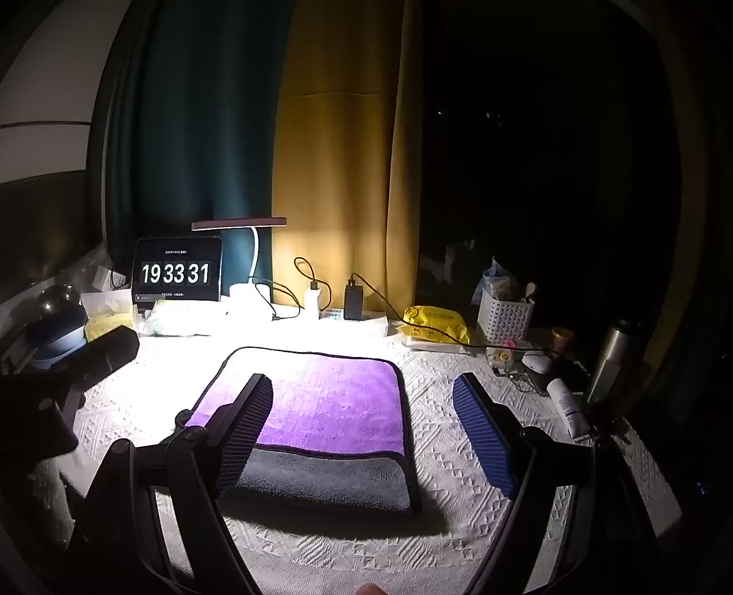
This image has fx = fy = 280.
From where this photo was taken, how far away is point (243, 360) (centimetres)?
46cm
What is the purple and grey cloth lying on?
A white patterned tablecloth
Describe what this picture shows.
Two dark gripper jaws reach over a lamp-lit table with a folded purple and grey cloth, a screen showing the time, chargers, a basket and a flask, with teal and yellow curtains behind.
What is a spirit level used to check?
Whether a surface is level or plumb
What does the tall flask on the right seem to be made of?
Metal, probably steel
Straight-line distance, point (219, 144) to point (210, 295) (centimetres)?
36cm
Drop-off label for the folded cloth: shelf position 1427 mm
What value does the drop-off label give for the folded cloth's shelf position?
The label gives a shelf position of 1427 mm.
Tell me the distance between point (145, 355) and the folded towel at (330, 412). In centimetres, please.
38cm
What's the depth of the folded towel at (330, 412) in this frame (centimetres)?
36cm
